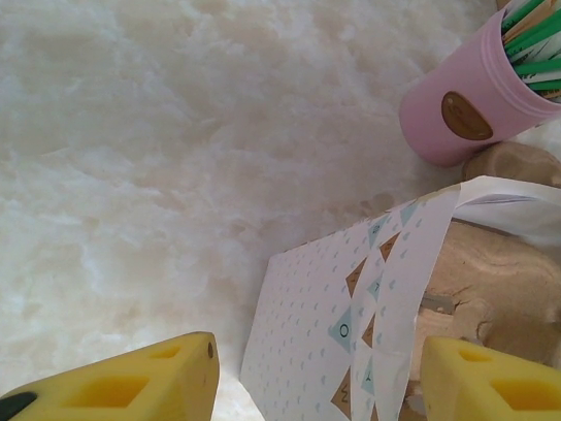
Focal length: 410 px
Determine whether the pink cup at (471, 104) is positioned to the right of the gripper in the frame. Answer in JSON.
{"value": true}

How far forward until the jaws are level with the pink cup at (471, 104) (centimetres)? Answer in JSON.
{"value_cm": 29.6}

